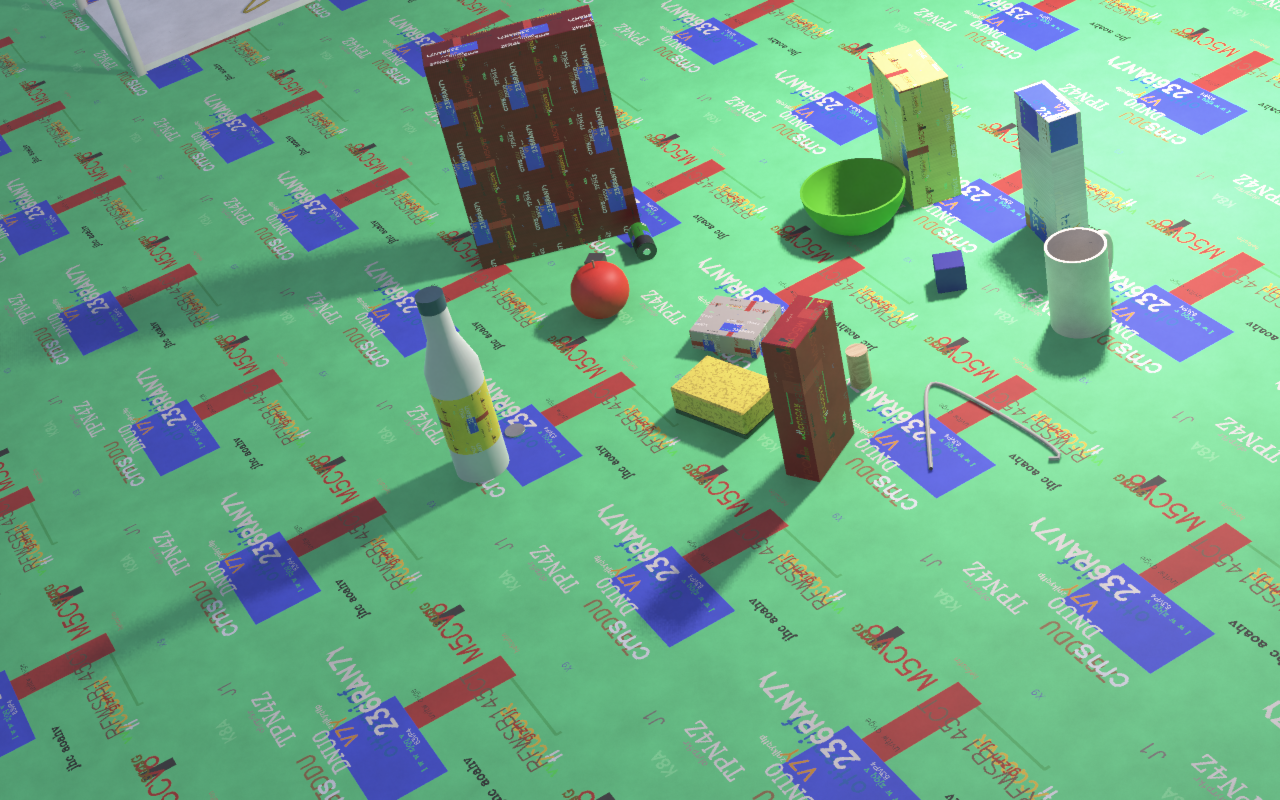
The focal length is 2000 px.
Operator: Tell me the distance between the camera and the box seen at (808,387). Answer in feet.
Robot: Approx. 6.5 ft
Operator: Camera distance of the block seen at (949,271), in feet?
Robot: Approx. 7.4 ft
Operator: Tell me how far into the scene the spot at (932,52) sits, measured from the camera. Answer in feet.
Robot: Approx. 8.9 ft
